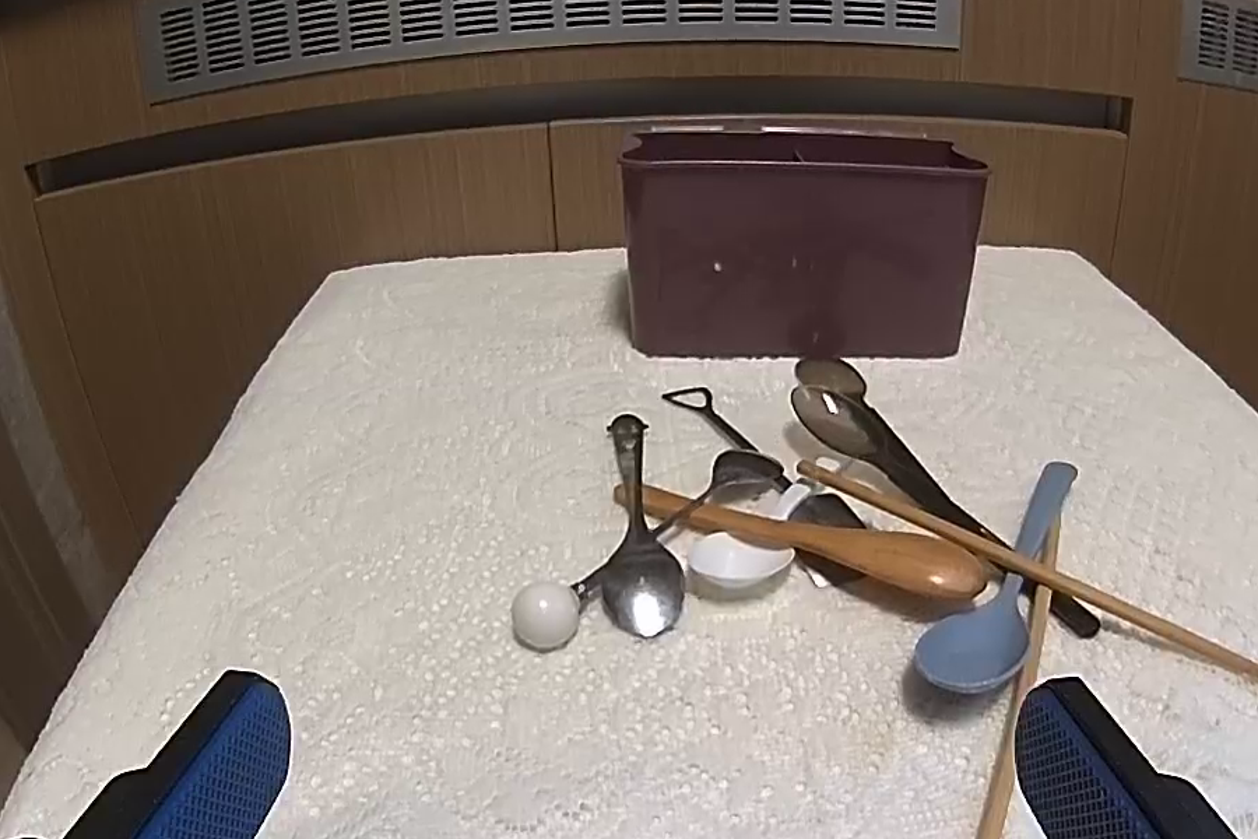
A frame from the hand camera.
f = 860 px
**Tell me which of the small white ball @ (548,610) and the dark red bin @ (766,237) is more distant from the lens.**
dark red bin

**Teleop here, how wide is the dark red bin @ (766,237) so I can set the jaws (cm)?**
17.8

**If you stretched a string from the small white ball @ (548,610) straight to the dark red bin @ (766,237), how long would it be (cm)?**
22.6

